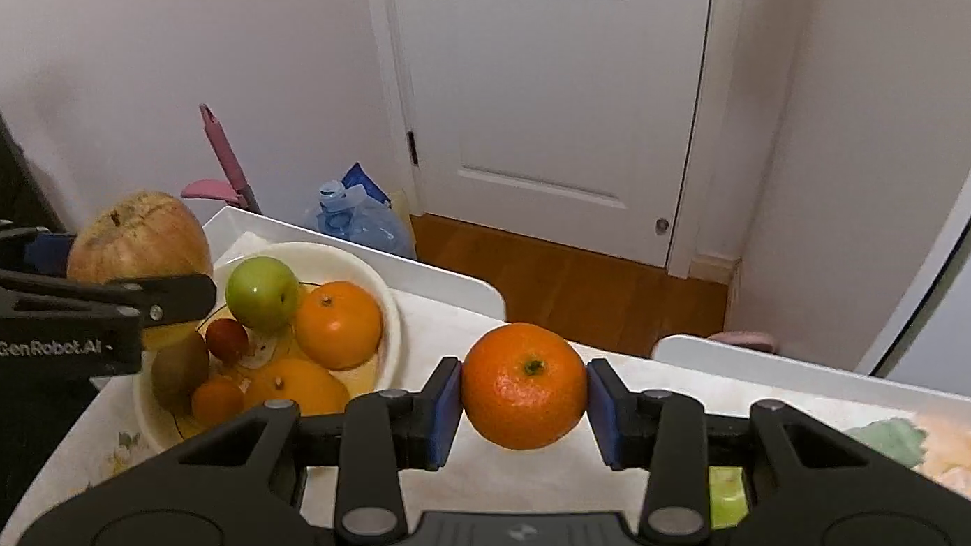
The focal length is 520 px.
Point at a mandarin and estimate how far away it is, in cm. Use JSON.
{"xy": [525, 396], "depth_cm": 12.5}
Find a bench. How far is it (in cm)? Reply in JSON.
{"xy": [549, 482], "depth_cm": 27.4}
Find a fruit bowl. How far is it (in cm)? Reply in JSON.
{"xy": [385, 300], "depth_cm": 33.4}
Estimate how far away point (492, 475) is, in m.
0.278
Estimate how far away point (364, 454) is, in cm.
7.5
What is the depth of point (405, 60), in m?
1.272
